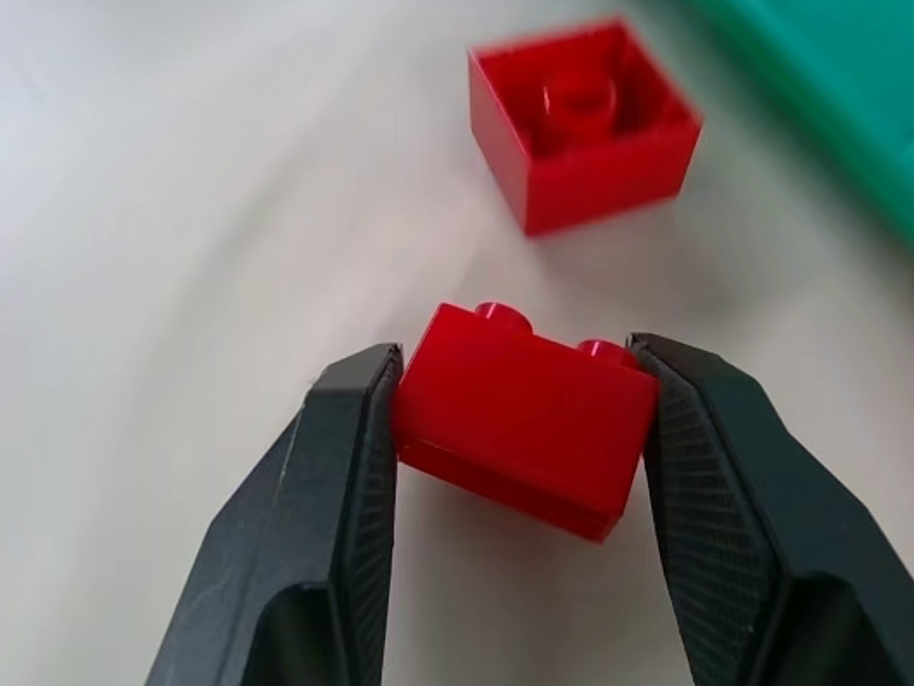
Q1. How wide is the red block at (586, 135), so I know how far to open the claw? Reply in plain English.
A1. The real-world width of the red block at (586, 135) is close to 4.0 centimeters.

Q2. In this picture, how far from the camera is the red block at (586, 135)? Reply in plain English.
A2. Seen from the camera, the red block at (586, 135) lies at a depth of 12.6 centimeters.

